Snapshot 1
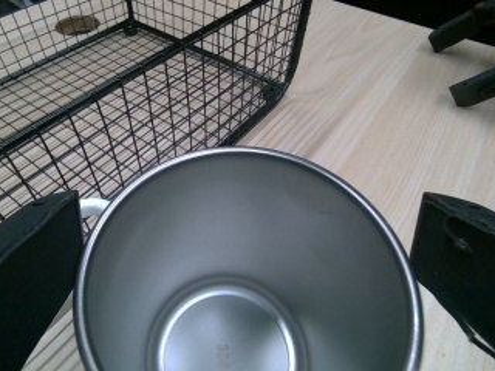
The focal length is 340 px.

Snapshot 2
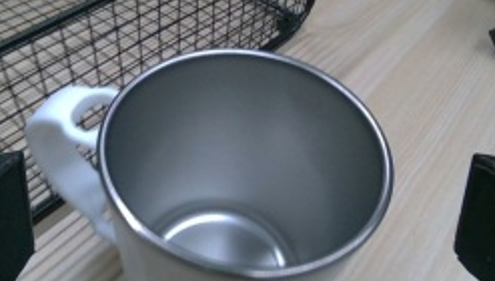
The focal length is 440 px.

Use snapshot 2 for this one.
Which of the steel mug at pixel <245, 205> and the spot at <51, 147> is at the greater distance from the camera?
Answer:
the steel mug at pixel <245, 205>
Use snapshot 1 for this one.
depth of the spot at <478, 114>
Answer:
0.312 metres
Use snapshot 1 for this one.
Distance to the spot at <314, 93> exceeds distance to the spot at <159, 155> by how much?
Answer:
0.072 metres
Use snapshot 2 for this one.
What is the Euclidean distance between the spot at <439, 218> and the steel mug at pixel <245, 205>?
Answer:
0.110 metres
